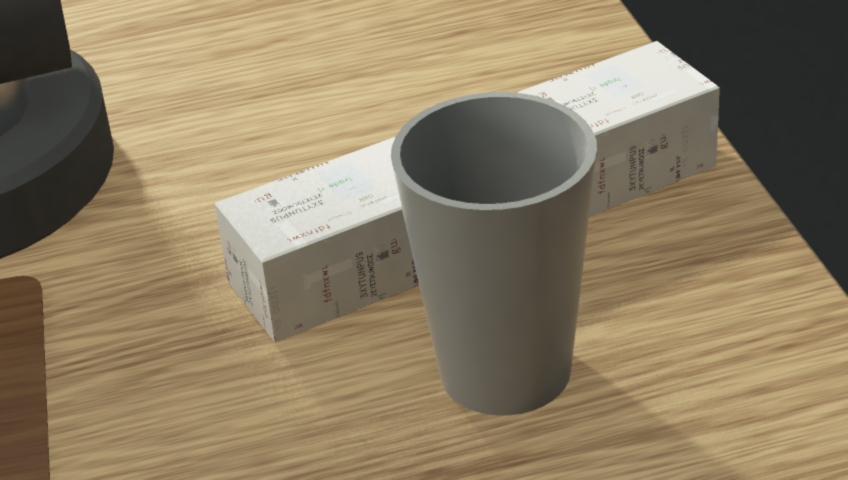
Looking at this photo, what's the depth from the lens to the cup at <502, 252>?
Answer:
~54.8 centimeters.
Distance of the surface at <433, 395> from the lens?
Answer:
~61.1 centimeters.
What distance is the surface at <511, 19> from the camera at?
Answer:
~80.7 centimeters.
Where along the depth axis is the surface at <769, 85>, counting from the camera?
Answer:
~202.0 centimeters.
